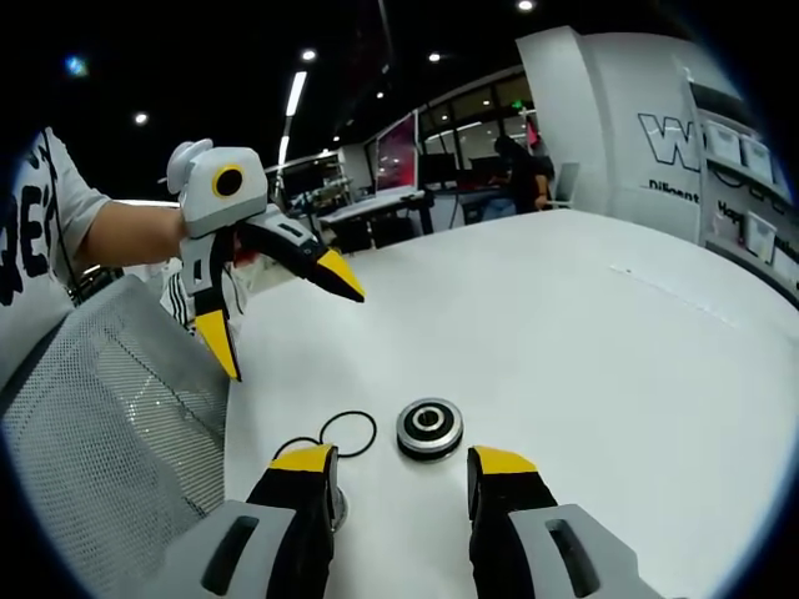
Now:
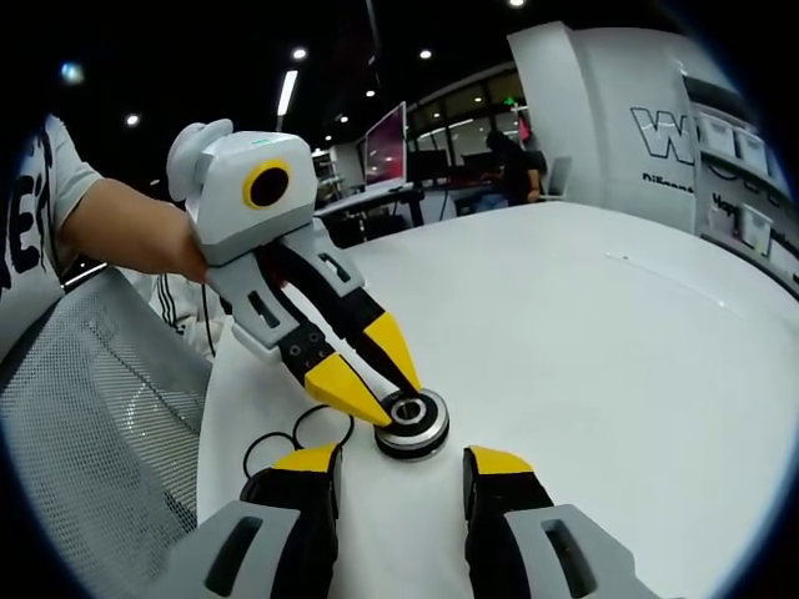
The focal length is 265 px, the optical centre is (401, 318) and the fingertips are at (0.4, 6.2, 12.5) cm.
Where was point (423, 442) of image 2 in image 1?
[440, 446]
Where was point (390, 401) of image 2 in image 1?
[411, 409]
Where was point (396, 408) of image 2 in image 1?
[417, 416]
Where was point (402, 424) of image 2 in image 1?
[422, 430]
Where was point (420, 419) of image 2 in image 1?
[438, 426]
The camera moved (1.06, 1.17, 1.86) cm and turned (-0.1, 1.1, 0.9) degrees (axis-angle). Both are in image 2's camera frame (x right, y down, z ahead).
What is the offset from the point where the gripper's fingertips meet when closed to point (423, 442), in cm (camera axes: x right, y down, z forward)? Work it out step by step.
Match in image 1: (440, 446)
Lens distortion: too large to triangulate
Estimated depth ≈ 12.3 cm
Right of the camera ≈ 1.1 cm
Down from the camera ≈ 6.3 cm
Offset = (right, down, depth) - fingertips = (1.1, 6.3, 12.3) - (0.4, 6.2, 12.5) = (0.7, 0.1, -0.2) cm
If I closed now, would that point be between the fingertips? yes
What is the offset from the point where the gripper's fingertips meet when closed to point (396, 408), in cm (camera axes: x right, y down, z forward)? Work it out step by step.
Match in image 1: (417, 416)
Lens distortion: too large to triangulate
Estimated depth ≈ 14.0 cm
Right of the camera ≈ -0.3 cm
Down from the camera ≈ 5.0 cm
Offset = (right, down, depth) - fingertips = (-0.3, 5.0, 14.0) - (0.4, 6.2, 12.5) = (-0.7, -1.2, 1.5) cm
If I closed now, would that point be between the fingertips? maybe
